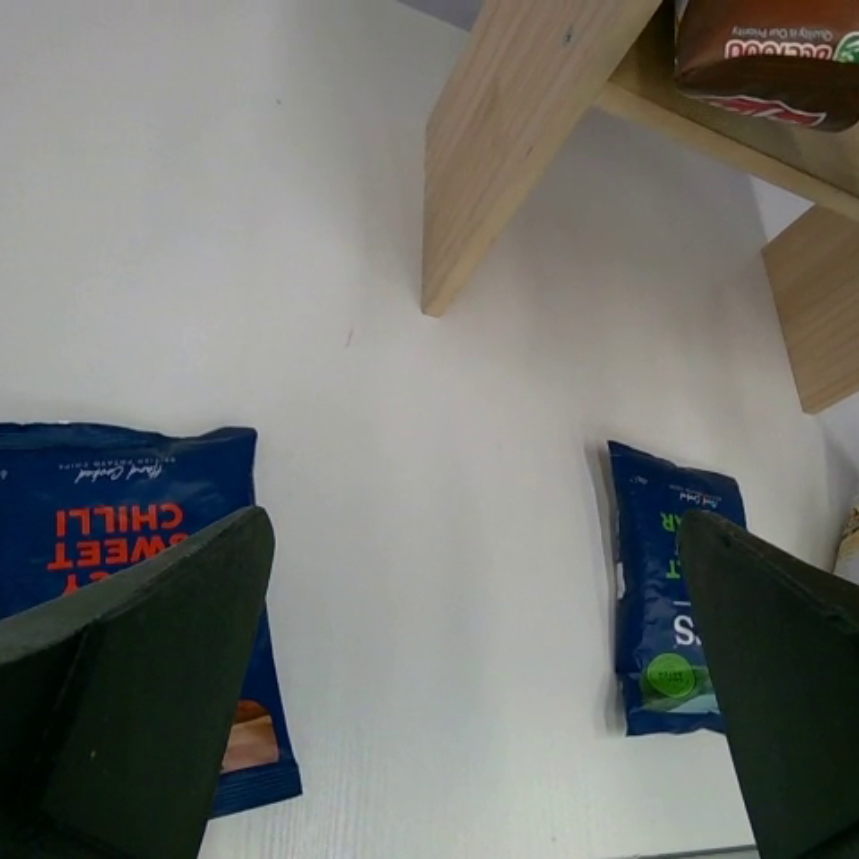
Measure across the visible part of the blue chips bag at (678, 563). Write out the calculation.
Physical size ≈ 18.3 cm
Endpoints: (675, 465), (684, 732)
Size in the image = √((684 − 675)² + (732 − 465)²) = 267 px
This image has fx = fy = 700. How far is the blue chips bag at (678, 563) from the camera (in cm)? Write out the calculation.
Depth = focal length × physical size ÷ size in the image = 700 × 18.3 ÷ 267 = 48.0 cm
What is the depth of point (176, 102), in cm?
48.8
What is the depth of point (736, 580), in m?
0.12
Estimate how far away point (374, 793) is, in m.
0.36
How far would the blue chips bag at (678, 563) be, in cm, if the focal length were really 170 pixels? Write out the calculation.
Depth = focal length × physical size ÷ size in the image = 170 × 18.3 ÷ 267 = 11.7 cm
